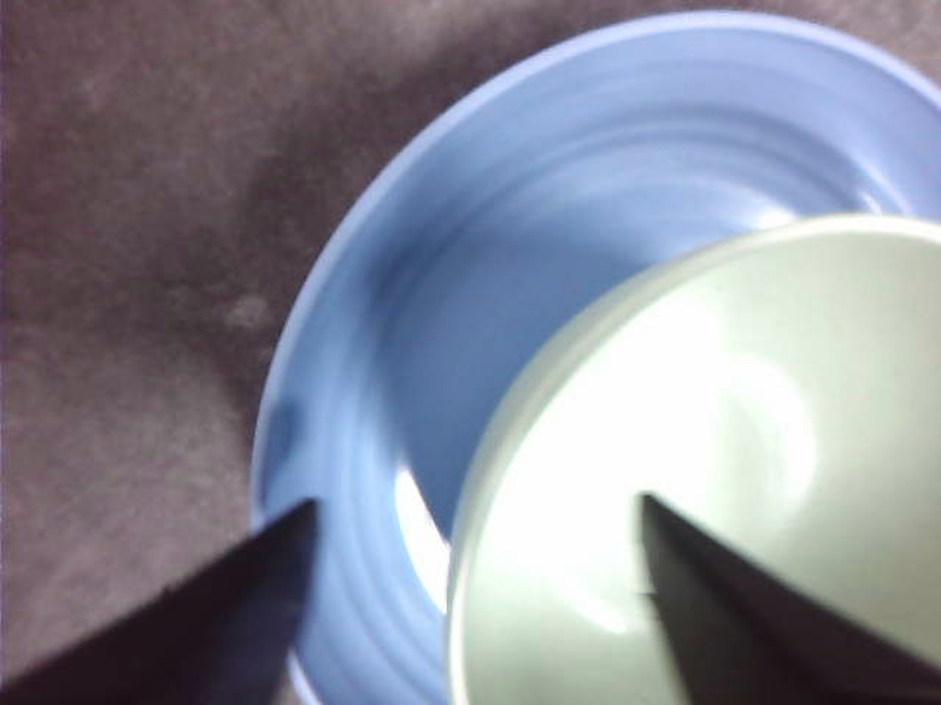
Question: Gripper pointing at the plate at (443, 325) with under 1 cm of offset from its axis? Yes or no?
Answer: no

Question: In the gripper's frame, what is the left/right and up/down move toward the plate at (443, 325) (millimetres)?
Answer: Move the gripper 10 mm to the left and 23 mm up.

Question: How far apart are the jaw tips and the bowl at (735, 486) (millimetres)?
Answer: approx 85 mm

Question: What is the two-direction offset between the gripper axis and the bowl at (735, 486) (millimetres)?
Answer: To center the bowl at (735, 486) on the tool axis, the gripper moves 66 mm to the right and 24 mm down.

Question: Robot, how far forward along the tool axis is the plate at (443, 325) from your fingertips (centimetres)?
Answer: 4.1 cm ahead.

